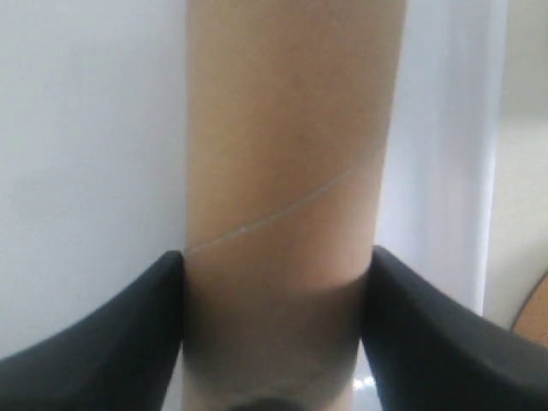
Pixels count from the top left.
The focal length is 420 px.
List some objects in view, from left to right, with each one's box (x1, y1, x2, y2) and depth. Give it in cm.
1. clear plastic container: [0, 0, 506, 357]; 11.4 cm
2. brown round object: [512, 271, 548, 347]; 18.5 cm

